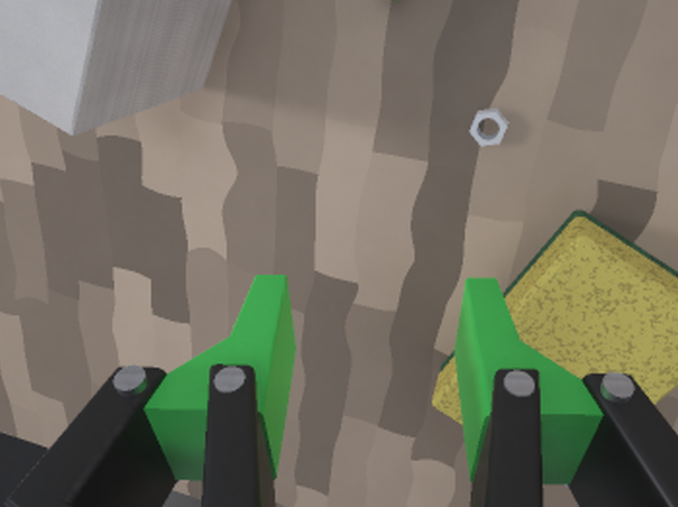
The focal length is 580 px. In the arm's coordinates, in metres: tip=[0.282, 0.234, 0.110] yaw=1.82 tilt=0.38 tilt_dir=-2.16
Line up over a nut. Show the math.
Nut: at (489, 138)
Spot straight below the gripper: (463, 136)
Gap right in the picture ~ 0.011 m
Gap up in the picture ~ 0.001 m
Picture right, in the arm's axes = (cos(yaw), sin(yaw)) = (cos(1.82), sin(1.82)) = (-0.247, 0.969)
Picture up, in the arm's axes = (-sin(yaw), cos(yaw)) = (-0.969, -0.247)
Move = gap right * picture right + gap up * picture up = 0.011 * (-0.247, 0.969) + 0.001 * (-0.969, -0.247) = (-0.004, 0.010) m
Target = tip + move = (0.282, 0.234) + (-0.004, 0.010) = (0.278, 0.244) m
Length of the move = sqrt((-0.004)**2 + 0.010**2) = 0.011 m
Already lined up (within 0.02 m)? 0.011 < 0.02, so yes
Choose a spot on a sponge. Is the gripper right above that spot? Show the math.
Sponge: at (607, 312)
Spot straight below the gripper: (463, 136)
Gap right in the picture ~ 0.062 m
Gap up in the picture ~ -0.056 m
Picture right, in the arm's axes = (cos(yaw), sin(yaw)) = (cos(1.82), sin(1.82)) = (-0.247, 0.969)
Picture up, in the arm's axes = (-sin(yaw), cos(yaw)) = (-0.969, -0.247)
Move = gap right * picture right + gap up * picture up = 0.062 * (-0.247, 0.969) + (-0.056) * (-0.969, -0.247) = (0.039, 0.074) m
Target = tip + move = (0.282, 0.234) + (0.039, 0.074) = (0.321, 0.308) m
Length of the move = sqrt(0.039**2 + 0.074**2) = 0.084 m
Lined up (within 0.02 m)? 0.084 >= 0.02, so no
